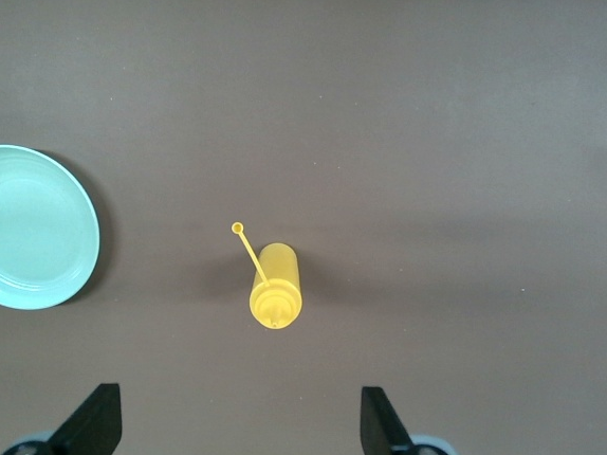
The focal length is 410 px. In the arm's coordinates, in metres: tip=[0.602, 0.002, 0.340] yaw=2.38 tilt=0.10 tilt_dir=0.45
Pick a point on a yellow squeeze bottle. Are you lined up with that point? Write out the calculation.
Yellow squeeze bottle: pixel (276, 292)
Going straight down, the gripper lands at: (269, 235)
Gap right in the image ~ 0.011 m
Gap up in the image ~ -0.023 m
Image right, in the arm's axes = (cos(yaw), sin(yaw)) = (cos(2.38), sin(2.38)) = (-0.724, 0.690)
Image up, in the arm's axes = (-sin(yaw), cos(yaw)) = (-0.690, -0.724)
Move = gap right * image right + gap up * image up = 0.011 * (-0.724, 0.690) + (-0.023) * (-0.690, -0.724) = (0.008, 0.024) m
New position = tip + move = (0.602, 0.002) + (0.008, 0.024) = (0.610, 0.026) m
Distance to move = sqrt(0.008**2 + 0.024**2) = 0.025 m
Lined up (within 0.02 m)? 0.025 >= 0.02, so no
